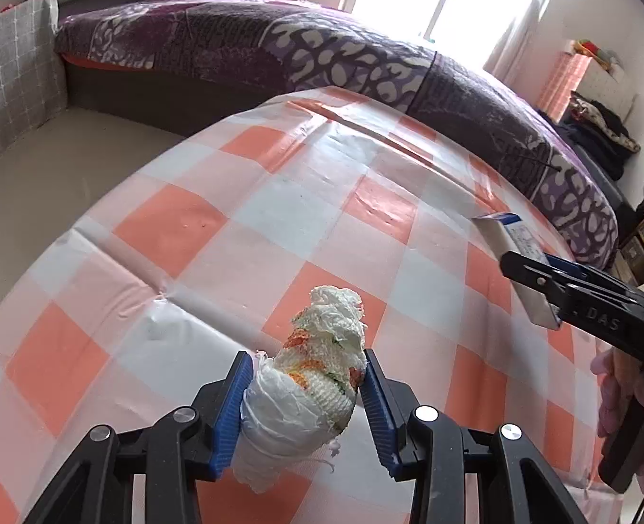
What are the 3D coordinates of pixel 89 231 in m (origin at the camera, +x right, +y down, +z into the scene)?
(-0.149, -0.023, 0.146)

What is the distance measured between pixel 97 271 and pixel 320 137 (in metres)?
0.223

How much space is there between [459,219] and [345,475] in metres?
0.240

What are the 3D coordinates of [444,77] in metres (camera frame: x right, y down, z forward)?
(0.210, -0.315, 0.394)

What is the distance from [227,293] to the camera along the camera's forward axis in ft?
0.507

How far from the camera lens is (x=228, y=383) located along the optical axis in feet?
0.284

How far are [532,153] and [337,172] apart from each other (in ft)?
1.326

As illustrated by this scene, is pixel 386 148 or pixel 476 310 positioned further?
pixel 386 148

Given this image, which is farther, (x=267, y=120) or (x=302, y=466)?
(x=267, y=120)

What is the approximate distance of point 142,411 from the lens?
4.12 inches

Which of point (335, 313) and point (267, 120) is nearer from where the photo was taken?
point (335, 313)

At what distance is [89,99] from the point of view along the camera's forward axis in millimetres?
644

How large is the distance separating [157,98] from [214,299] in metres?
0.702

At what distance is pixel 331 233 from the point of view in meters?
0.202

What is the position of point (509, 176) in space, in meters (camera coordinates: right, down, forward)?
(0.326, -0.154, 0.420)

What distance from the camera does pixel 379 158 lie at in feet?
0.897

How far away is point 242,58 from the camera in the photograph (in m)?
0.447

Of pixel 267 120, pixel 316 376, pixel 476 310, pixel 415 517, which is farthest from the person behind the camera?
pixel 267 120

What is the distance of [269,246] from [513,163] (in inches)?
18.09

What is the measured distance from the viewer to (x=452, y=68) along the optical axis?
1.446ft

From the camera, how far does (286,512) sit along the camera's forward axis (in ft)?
0.315

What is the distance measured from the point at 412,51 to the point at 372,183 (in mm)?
379

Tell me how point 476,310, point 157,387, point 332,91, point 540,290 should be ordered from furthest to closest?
point 332,91, point 476,310, point 540,290, point 157,387
